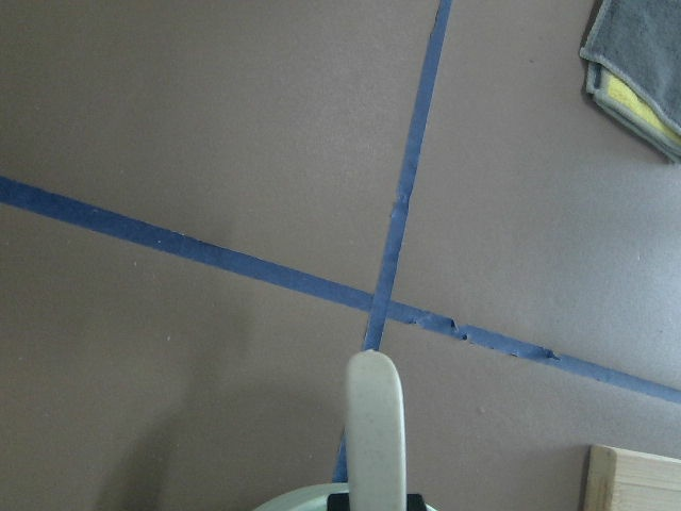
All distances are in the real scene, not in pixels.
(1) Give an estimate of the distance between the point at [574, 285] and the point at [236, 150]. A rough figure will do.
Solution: The actual distance between the point at [574, 285] and the point at [236, 150] is close to 228 mm.
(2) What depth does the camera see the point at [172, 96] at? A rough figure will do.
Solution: The z-distance from the camera to the point at [172, 96] is 214 mm.
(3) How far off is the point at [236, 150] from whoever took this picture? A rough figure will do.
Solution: The camera sees the point at [236, 150] at a depth of 225 mm.
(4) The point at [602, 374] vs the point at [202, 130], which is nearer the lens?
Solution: Checking the point at [602, 374] against the point at [202, 130], the one with less depth is the point at [202, 130].
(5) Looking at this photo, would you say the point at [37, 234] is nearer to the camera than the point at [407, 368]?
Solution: Yes
